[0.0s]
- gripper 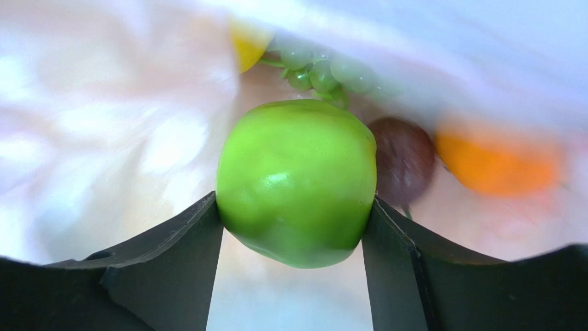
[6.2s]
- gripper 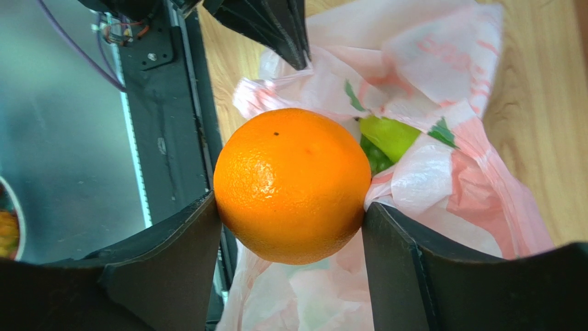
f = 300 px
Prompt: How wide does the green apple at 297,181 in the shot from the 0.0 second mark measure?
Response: 6.5 centimetres.

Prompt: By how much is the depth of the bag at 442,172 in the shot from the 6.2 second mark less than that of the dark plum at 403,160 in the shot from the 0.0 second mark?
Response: 6.9 centimetres.

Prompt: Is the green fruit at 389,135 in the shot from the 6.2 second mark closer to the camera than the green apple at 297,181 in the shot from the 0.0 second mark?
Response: No.

